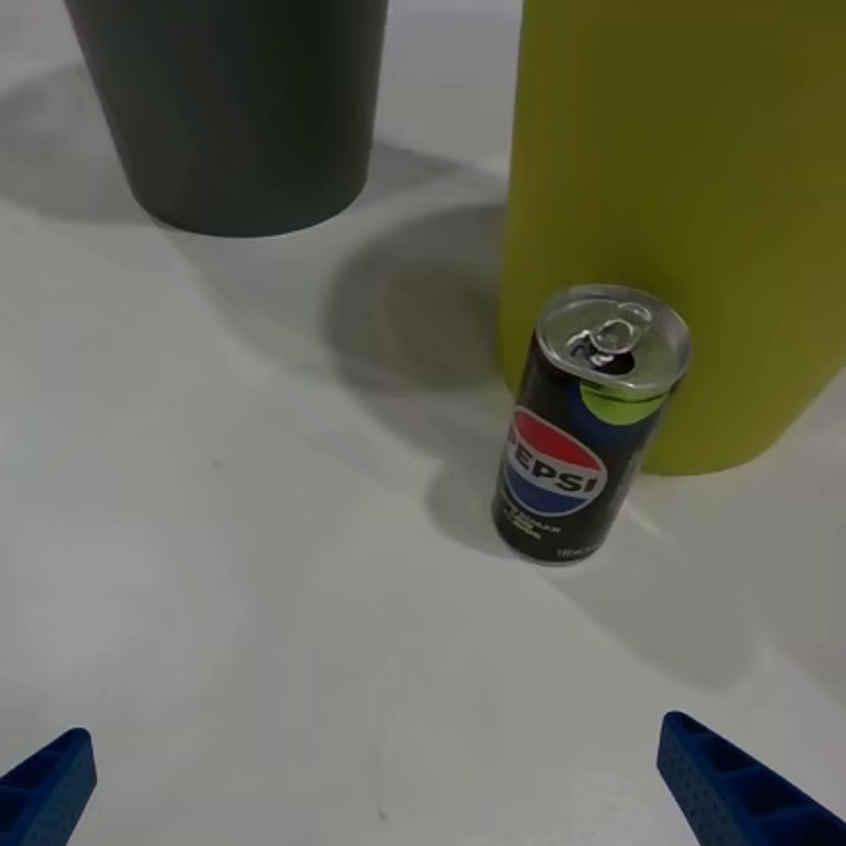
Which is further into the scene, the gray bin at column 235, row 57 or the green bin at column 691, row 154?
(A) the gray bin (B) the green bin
(A)
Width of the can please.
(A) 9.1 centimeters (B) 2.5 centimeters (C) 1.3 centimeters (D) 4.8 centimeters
(D)
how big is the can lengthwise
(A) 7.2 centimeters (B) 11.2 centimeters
(B)
